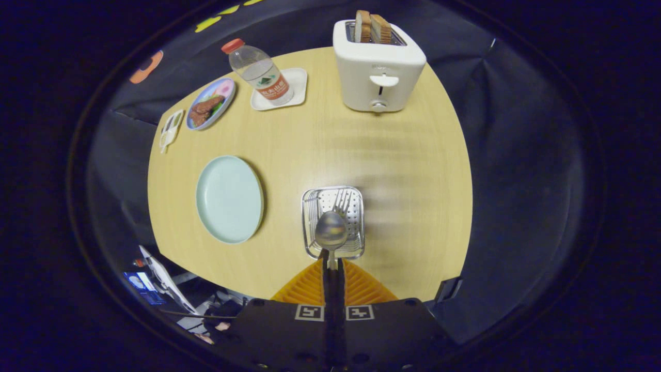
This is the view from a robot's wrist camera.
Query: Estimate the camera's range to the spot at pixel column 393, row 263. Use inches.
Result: 11.4 inches.
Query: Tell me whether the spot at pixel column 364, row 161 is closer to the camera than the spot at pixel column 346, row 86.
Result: Nope.
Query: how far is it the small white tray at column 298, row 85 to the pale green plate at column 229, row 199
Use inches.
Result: 13.5 inches.
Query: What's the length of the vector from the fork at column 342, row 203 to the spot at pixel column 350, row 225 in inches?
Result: 1.9 inches.
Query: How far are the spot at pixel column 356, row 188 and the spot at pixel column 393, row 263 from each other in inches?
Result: 7.4 inches.
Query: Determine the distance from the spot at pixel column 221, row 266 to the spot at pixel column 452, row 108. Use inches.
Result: 30.1 inches.
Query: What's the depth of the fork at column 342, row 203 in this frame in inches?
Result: 11.9 inches.
